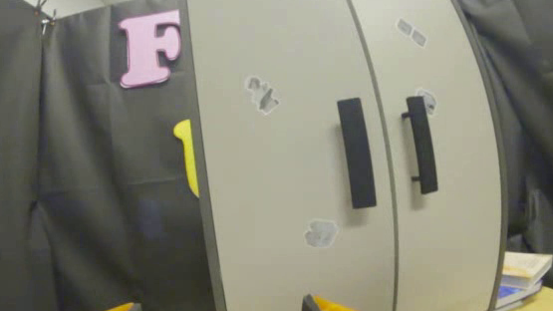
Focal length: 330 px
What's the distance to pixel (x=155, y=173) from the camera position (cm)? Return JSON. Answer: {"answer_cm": 97.2}
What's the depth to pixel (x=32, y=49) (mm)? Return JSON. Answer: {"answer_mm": 909}
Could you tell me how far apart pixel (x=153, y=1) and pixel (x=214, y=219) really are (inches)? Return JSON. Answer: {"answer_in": 42.4}
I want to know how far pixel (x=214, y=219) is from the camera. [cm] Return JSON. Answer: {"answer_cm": 49.6}
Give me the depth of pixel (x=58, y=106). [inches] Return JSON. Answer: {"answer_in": 36.9}
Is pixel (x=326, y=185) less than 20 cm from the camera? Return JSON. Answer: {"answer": false}
